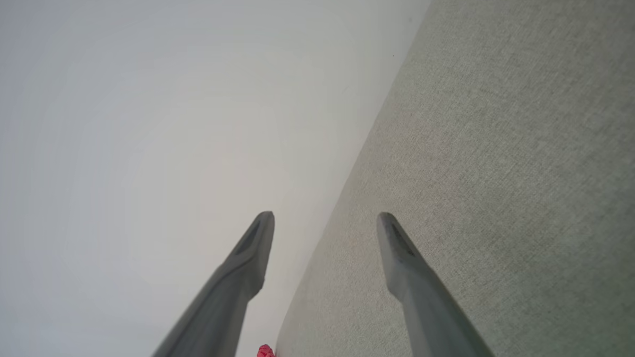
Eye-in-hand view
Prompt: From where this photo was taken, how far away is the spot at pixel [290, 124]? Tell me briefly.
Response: The spot at pixel [290, 124] sits about 55.6 centimetres away.

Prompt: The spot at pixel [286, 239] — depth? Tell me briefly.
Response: That's 72.9 centimetres.

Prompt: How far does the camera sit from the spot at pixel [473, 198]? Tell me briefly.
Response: It's about 16.3 centimetres away.

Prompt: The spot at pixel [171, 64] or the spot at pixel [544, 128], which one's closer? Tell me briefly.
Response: The spot at pixel [544, 128], it seems.

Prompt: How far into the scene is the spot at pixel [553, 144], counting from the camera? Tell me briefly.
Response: Maybe 12.4 centimetres.

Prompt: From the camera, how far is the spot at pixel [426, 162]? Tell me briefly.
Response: Depth: 21.6 centimetres.

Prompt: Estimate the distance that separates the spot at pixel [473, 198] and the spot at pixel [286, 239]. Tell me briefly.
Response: I get 61.6 centimetres.

